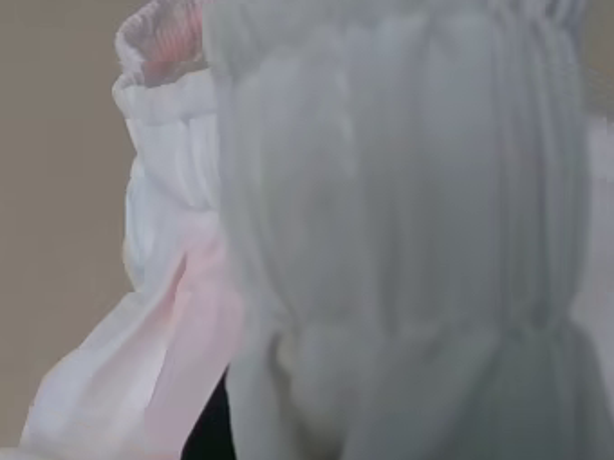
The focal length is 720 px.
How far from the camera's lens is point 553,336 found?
0.241 feet

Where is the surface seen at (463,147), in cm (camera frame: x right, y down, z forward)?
(1.6, -0.9, 7.7)

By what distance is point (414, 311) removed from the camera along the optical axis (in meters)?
0.073

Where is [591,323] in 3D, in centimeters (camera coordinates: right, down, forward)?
(8.0, 2.7, 20.4)

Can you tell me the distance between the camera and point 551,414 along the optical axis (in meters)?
0.070

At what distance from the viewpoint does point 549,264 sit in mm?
78

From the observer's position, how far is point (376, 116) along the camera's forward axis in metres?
0.079

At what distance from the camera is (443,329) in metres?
0.072

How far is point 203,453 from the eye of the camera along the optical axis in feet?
0.241

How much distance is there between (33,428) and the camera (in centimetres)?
20.3

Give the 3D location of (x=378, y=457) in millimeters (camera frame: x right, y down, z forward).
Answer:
(7, 22, 69)

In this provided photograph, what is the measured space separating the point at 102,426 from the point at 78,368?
0.058 feet

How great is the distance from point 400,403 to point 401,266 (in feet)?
0.046

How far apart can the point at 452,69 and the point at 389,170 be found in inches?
0.50

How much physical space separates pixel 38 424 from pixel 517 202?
0.172 m

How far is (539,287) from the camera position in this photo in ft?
0.248
